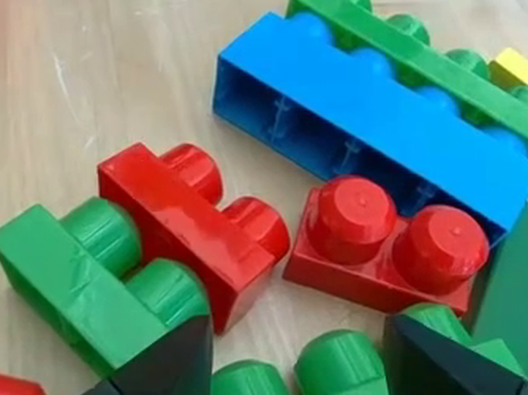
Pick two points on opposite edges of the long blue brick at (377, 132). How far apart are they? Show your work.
Actual size ~ 12.5 cm
Opposite edges: (231, 44), (517, 217)
Size in pixels = sqrt((517 - 231)**2 + (217 - 44)**2) = 334 px
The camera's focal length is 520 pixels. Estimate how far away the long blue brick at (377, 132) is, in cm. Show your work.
Distance = focal length * actual size / size in pixels = 520 * 12.5 / 334 = 19.5 cm
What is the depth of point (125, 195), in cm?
16.3
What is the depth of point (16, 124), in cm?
21.0
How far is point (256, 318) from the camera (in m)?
0.182
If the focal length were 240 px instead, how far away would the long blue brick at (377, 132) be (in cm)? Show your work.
Distance = focal length * actual size / size in pixels = 240 * 12.5 / 334 = 9.0 cm
